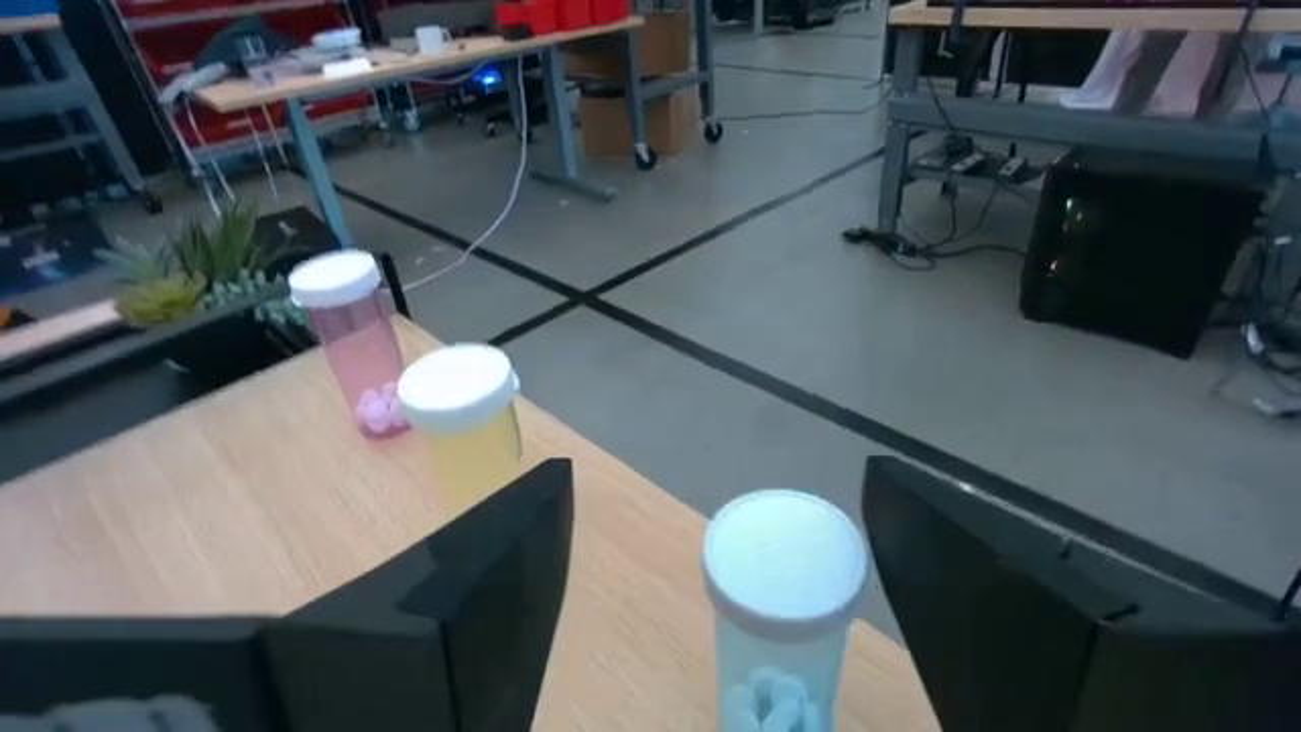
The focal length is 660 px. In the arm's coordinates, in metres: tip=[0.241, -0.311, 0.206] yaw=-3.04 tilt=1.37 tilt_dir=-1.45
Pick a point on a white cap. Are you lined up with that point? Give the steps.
White cap: at (783, 541)
Where the gripper would land if lowered vertically: (717, 512)
Offset right in the image ≈ 0.009 m
Offset up in the image ≈ -0.009 m
Image right, in the arm's axes = (cos(yaw), sin(yaw)) = (cos(-3.04), sin(-3.04)) = (-0.995, -0.101)
Image up, in the arm's axes = (-sin(yaw), cos(yaw)) = (0.101, -0.995)
Move = offset right × image right + offset up × image up = 0.009 × (-0.995, -0.101) + (-0.009) × (0.101, -0.995) = (-0.010, 0.008) m
New position = tip + move = (0.241, -0.311) + (-0.010, 0.008) = (0.231, -0.303) m
Length of the move = √((-0.010)² + 0.008²) = 0.013 m
Lined up (within 0.02 m)? 0.013 < 0.02, so yes
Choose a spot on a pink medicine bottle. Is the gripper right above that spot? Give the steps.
Pink medicine bottle: at (340, 297)
Where the gripper would land if lowered vertically: (717, 512)
Offset right in the image ≈ -0.109 m
Offset up in the image ≈ 0.101 m
Image right, in the arm's axes = (cos(yaw), sin(yaw)) = (cos(-3.04), sin(-3.04)) = (-0.995, -0.101)
Image up, in the arm's axes = (-sin(yaw), cos(yaw)) = (0.101, -0.995)
Move = offset right × image right + offset up × image up = -0.109 × (-0.995, -0.101) + 0.101 × (0.101, -0.995) = (0.119, -0.089) m
New position = tip + move = (0.241, -0.311) + (0.119, -0.089) = (0.360, -0.400) m
Length of the move = √(0.119² + (-0.089)²) = 0.149 m
Lined up (within 0.02 m)? 0.149 ≥ 0.02, so no
